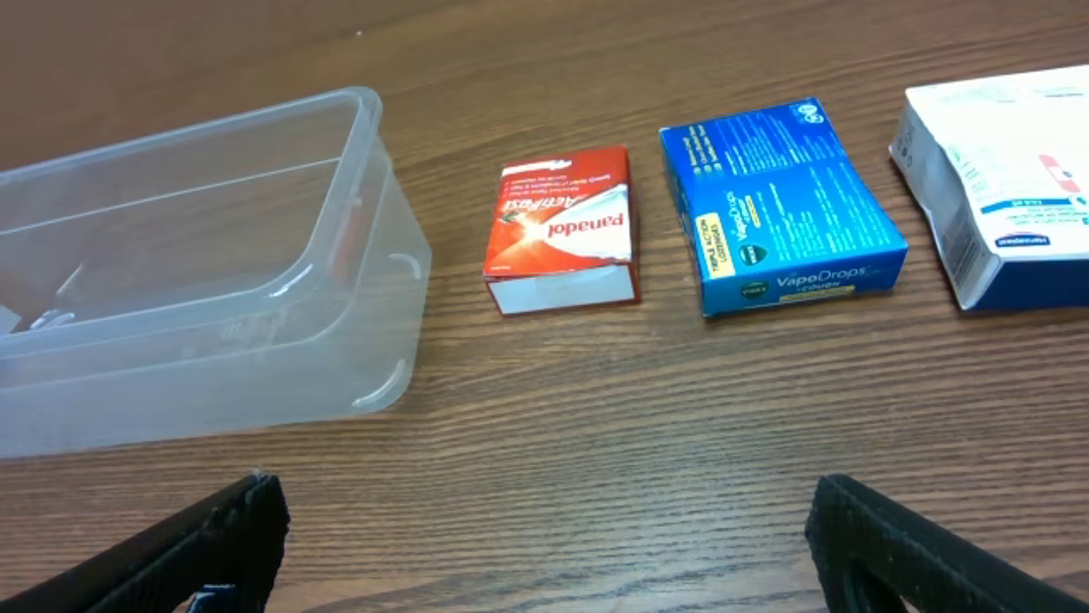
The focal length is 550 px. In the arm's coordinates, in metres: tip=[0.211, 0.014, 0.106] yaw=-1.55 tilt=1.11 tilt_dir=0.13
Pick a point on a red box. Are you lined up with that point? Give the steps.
Red box: at (558, 230)
Spot straight below the gripper: below the image
Gap right in the image ≈ -0.013 m
Gap up in the image ≈ 0.163 m
Image right, in the arm's axes = (cos(yaw), sin(yaw)) = (cos(-1.55), sin(-1.55)) = (0.021, -1.000)
Image up, in the arm's axes = (-sin(yaw), cos(yaw)) = (1.000, 0.021)
Move = gap right × image right + gap up × image up = -0.013 × (0.021, -1.000) + 0.163 × (1.000, 0.021) = (0.163, 0.016) m
Target = tip + move = (0.211, 0.014) + (0.163, 0.016) = (0.374, 0.030) m
Length of the move = √(0.163² + 0.016²) = 0.164 m
Lined up (within 0.02 m)? 0.164 ≥ 0.02, so no
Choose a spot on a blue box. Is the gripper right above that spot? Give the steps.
Blue box: at (778, 203)
Spot straight below the gripper: below the image
Gap right in the image ≈ 0.086 m
Gap up in the image ≈ 0.152 m
Image right, in the arm's axes = (cos(yaw), sin(yaw)) = (cos(-1.55), sin(-1.55)) = (0.021, -1.000)
Image up, in the arm's axes = (-sin(yaw), cos(yaw)) = (1.000, 0.021)
Move = gap right × image right + gap up × image up = 0.086 × (0.021, -1.000) + 0.152 × (1.000, 0.021) = (0.154, -0.083) m
Target = tip + move = (0.211, 0.014) + (0.154, -0.083) = (0.365, -0.069) m
Length of the move = √(0.154² + (-0.083)²) = 0.175 m
Lined up (within 0.02 m)? 0.175 ≥ 0.02, so no
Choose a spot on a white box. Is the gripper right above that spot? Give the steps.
White box: at (1008, 179)
Spot straight below the gripper: below the image
Gap right in the image ≈ 0.164 m
Gap up in the image ≈ 0.136 m
Image right, in the arm's axes = (cos(yaw), sin(yaw)) = (cos(-1.55), sin(-1.55)) = (0.021, -1.000)
Image up, in the arm's axes = (-sin(yaw), cos(yaw)) = (1.000, 0.021)
Move = gap right × image right + gap up × image up = 0.164 × (0.021, -1.000) + 0.136 × (1.000, 0.021) = (0.139, -0.161) m
Target = tip + move = (0.211, 0.014) + (0.139, -0.161) = (0.350, -0.147) m
Length of the move = √(0.139² + (-0.161)²) = 0.213 m
Lined up (within 0.02 m)? 0.213 ≥ 0.02, so no
